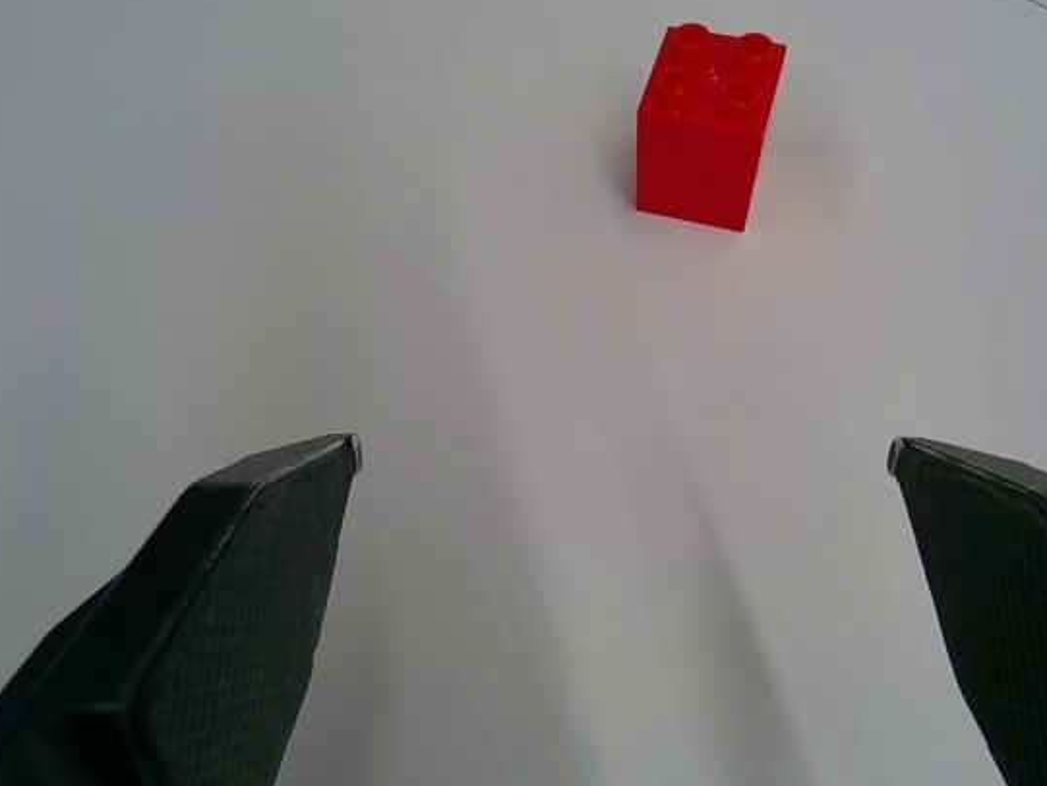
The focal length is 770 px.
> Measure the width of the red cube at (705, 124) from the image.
approximately 1.2 inches
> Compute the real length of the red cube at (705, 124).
approximately 1.9 inches
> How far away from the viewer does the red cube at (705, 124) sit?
approximately 7.2 inches
